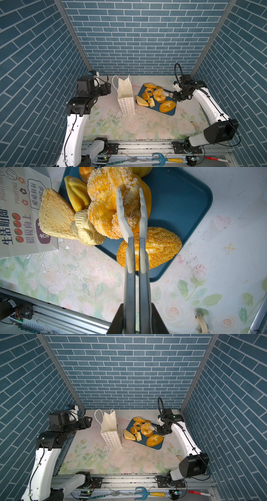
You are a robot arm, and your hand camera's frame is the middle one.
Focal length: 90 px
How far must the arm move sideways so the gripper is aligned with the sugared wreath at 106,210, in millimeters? 46mm to the left
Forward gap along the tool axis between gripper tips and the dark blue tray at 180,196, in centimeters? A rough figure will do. About 21cm
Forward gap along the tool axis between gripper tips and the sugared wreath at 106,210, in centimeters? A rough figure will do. About 11cm
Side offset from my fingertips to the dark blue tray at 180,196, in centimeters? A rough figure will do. 12cm to the right
